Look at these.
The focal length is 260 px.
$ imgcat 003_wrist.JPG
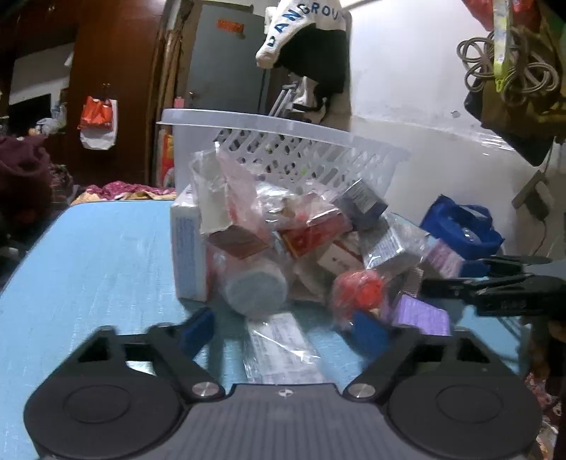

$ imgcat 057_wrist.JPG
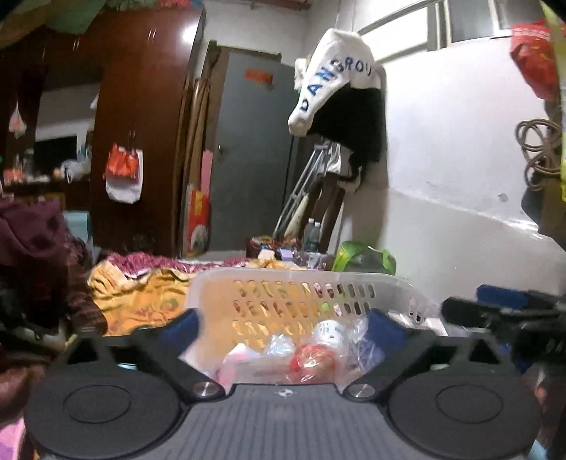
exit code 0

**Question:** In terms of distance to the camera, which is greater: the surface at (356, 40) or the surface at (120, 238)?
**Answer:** The surface at (120, 238).

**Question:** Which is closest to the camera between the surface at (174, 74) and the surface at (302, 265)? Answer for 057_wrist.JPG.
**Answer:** The surface at (302, 265).

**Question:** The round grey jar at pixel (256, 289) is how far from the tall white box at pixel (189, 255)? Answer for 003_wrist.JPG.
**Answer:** 5.0 centimeters.

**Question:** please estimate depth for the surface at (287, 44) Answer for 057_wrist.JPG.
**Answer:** 223.0 centimeters.

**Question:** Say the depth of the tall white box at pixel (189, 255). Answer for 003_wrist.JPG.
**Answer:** 16.6 centimeters.

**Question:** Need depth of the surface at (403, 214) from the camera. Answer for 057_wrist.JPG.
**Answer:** 106.1 centimeters.

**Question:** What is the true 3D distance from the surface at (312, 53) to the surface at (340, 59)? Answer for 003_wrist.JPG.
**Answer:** 17.5 centimeters.

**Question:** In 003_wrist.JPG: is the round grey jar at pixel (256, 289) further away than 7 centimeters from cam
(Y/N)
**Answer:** Y.

